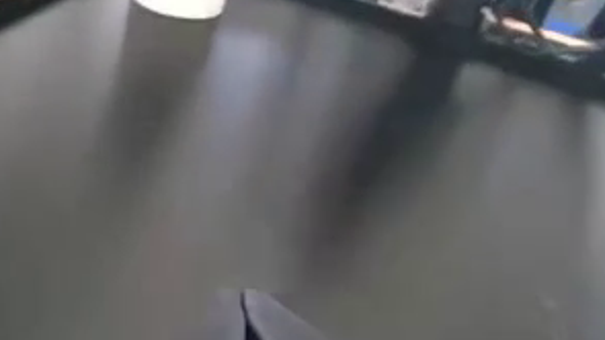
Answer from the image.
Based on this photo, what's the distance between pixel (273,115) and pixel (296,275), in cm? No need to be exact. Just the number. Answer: 18
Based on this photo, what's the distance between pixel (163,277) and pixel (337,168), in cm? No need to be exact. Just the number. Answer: 17
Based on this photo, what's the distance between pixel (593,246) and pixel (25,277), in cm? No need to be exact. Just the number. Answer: 36
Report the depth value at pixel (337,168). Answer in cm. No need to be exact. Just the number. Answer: 47
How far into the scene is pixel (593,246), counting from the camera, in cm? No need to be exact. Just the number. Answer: 47
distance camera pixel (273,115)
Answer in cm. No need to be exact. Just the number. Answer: 51
